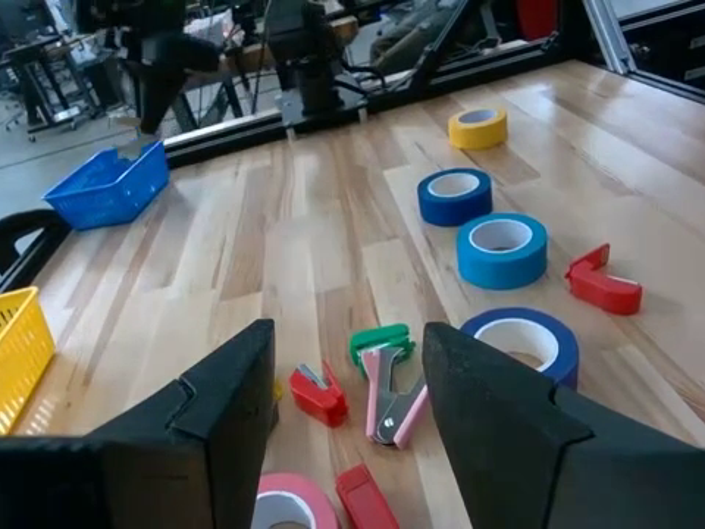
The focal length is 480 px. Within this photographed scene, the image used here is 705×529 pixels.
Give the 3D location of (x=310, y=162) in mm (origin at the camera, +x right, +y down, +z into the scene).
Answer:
(-55, -130, 608)

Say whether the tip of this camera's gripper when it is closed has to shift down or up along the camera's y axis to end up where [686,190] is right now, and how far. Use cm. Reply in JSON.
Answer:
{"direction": "up", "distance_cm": 7.7}

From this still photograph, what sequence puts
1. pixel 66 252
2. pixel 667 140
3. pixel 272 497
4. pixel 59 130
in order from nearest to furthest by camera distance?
1. pixel 272 497
2. pixel 667 140
3. pixel 66 252
4. pixel 59 130

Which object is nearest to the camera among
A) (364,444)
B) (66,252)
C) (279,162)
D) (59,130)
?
(364,444)

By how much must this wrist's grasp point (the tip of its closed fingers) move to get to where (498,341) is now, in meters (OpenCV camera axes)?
(0.083, 0.024, 0.171)

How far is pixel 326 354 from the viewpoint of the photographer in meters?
0.318

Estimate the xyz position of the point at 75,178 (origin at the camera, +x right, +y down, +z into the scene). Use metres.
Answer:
(-0.374, -0.116, 0.610)

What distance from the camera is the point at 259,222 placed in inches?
19.60

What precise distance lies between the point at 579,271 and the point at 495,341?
8.0 centimetres

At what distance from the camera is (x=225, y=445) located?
6.5 centimetres

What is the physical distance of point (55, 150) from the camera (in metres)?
4.114

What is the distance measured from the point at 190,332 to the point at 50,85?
17.345 ft

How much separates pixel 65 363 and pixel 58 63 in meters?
5.301

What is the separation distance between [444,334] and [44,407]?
346 millimetres

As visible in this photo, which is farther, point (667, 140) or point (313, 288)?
point (667, 140)

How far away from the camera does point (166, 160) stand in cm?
66.1

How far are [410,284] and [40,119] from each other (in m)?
5.447

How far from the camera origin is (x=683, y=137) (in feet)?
1.498

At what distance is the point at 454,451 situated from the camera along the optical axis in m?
0.091

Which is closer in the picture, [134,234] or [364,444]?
[364,444]

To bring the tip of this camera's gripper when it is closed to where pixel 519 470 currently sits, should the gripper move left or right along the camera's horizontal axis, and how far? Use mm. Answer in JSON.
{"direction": "right", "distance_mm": 24}

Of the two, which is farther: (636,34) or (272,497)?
(636,34)

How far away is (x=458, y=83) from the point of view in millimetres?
707

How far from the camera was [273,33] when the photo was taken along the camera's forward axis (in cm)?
61.9

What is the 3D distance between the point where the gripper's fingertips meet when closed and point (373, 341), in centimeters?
19.0

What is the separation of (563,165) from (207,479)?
47.3cm

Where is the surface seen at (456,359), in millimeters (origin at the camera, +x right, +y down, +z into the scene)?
(19, 17, 89)
